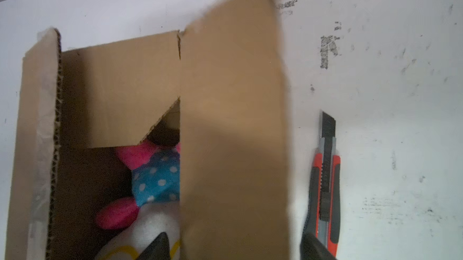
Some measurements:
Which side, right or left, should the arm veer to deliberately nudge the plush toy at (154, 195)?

left

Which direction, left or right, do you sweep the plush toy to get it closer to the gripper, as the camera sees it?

right

